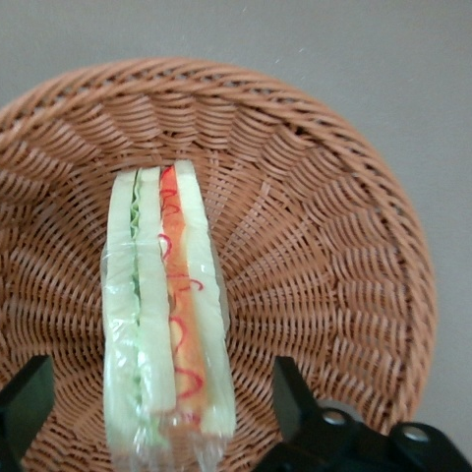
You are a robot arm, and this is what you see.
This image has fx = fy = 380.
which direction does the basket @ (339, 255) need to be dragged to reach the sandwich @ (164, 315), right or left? left
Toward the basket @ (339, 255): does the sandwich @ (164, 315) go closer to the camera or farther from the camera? farther
